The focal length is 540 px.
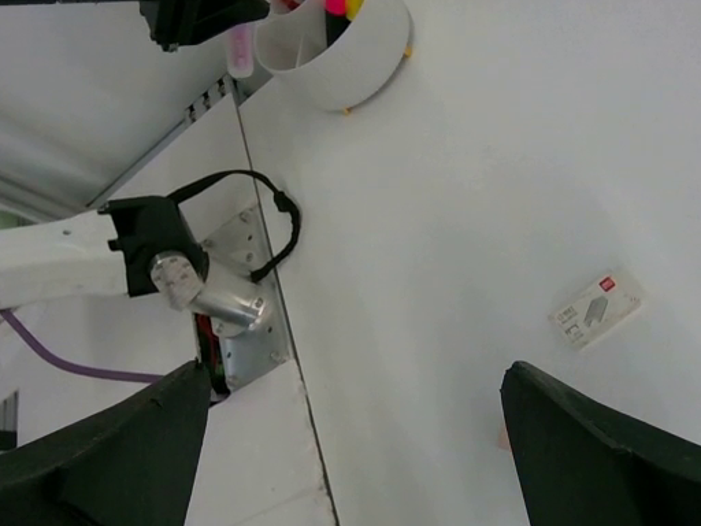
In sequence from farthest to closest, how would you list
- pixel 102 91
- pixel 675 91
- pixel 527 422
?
pixel 102 91
pixel 675 91
pixel 527 422

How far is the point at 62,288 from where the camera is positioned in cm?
44.8

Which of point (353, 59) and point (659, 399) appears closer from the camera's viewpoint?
point (659, 399)

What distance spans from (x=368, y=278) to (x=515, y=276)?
0.463ft

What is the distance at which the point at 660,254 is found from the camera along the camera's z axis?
0.370 m

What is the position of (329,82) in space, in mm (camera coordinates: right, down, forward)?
(-21, -176, 538)

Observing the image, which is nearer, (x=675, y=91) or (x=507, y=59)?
(x=675, y=91)

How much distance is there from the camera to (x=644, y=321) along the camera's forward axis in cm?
36.2

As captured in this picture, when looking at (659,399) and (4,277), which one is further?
(4,277)

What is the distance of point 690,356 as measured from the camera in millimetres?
339

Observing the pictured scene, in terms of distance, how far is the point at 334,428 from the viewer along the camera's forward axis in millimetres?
477

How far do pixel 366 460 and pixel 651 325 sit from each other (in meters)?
0.246

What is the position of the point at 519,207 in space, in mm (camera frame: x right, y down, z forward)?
(140, -46, 444)

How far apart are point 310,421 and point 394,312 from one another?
5.04 inches

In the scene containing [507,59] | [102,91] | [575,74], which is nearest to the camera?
[575,74]

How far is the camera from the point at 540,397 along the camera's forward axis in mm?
117

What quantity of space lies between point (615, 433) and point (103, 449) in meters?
0.086

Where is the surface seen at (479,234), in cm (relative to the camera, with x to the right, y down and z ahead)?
(11.0, -2.4, 45.7)

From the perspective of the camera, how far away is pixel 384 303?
19.29 inches

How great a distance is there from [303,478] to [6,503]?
0.442m

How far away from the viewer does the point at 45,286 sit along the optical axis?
17.36 inches

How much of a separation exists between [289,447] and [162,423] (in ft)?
1.334

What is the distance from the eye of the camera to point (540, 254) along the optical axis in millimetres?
421
